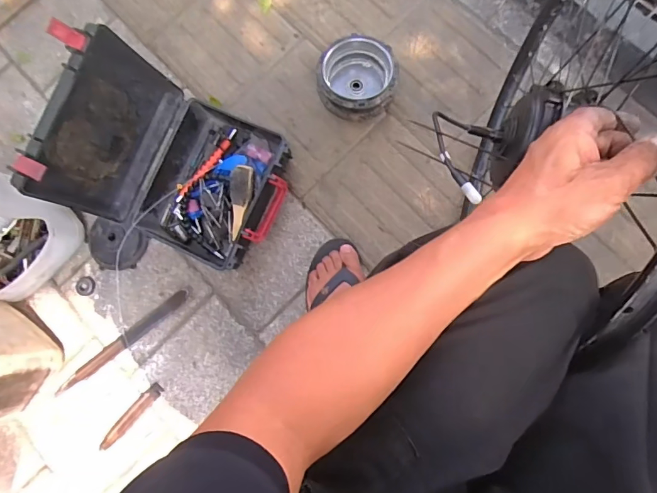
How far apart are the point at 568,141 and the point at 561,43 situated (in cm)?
65.3

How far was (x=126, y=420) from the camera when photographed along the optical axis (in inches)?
33.46

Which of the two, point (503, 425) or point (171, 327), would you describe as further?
point (171, 327)

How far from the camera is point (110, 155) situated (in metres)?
0.765

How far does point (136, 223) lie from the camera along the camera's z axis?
822 millimetres

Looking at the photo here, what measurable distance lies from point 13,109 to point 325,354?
1.057 meters

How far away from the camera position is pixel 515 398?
36.4 cm

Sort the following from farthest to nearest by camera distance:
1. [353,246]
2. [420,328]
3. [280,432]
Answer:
[353,246] → [420,328] → [280,432]

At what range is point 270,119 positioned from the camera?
902mm

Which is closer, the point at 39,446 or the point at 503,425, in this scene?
the point at 503,425

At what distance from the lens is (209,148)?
893mm

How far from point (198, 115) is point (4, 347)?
1.798 feet

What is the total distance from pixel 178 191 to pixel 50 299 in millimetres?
364

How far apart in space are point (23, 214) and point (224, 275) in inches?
17.80

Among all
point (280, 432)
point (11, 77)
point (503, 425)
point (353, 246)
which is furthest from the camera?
point (11, 77)

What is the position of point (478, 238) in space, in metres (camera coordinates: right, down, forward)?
(0.109, -0.006, 0.320)

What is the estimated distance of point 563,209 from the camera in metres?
0.310

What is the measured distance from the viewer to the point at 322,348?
29.7 cm

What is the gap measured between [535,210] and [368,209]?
0.541m

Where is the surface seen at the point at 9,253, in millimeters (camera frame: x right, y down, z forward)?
(-681, 14, 911)

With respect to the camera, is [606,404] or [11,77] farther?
[11,77]

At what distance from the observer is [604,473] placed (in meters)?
0.335

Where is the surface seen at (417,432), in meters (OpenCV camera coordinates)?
(0.073, 0.152, 0.356)
